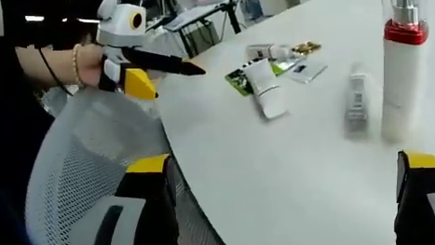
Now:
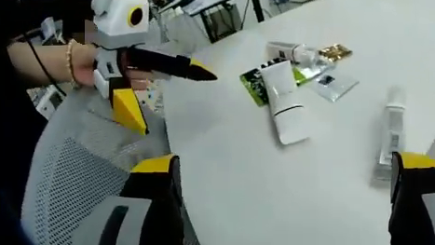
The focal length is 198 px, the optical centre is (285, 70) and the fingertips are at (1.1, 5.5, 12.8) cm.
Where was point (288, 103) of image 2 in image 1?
[269, 85]
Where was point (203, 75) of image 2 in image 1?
[194, 70]
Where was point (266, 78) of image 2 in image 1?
[248, 74]
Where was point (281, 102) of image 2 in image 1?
[263, 85]
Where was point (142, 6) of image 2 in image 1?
[141, 12]
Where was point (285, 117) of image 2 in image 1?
[267, 96]
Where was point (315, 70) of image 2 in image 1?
[290, 63]
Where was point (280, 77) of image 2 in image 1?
[261, 71]
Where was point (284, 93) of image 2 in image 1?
[265, 80]
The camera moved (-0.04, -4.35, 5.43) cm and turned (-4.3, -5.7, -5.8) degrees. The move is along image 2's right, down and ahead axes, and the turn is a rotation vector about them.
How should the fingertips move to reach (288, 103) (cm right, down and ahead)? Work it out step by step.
In image 1: (269, 85)
Lens distortion: small
Corrected for the turn = (269, 85) rotated by (4.3, 5.7, 5.8) degrees = (288, 69)
Shift in y = 69 − 103 = -34 px
Pixels from centre = 69 − 70 = -1 px
Depth = (focal length × move down − pixels from centre × move ahead) / shift = (198 × (-4.35) − (-1) × 5.43) / (-34) = (-861.3 − (-5.43)) / (-34) = -855.87 / (-34) = 25.2 cm
Right of the camera = (x − centre x) × depth / focal length = (288 − 285) × 25.2 / 198 = 0.4 cm
Down from the camera = (y − centre y) × depth / focal length = (103 − 70) × 25.2 / 198 = 4.2 cm
Offset = (right, down, depth) − fingertips = (0.4, 4.2, 25.2) − (1.1, 5.5, 12.8) = (-0.7, -1.3, 12.4) cm
Is that point where the fingertips would close? no
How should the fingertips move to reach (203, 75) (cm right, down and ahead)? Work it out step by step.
In image 1: (194, 70)
Lens distortion: too large to triangulate
Depth by eye ≈ 27.6 cm
Right of the camera ≈ -12.1 cm
Down from the camera ≈ 0.8 cm
Offset = (right, down, depth) − fingertips = (-12.1, 0.8, 27.6) − (1.1, 5.5, 12.8) = (-13.2, -4.7, 14.8) cm
Is that point where the fingertips would close? no
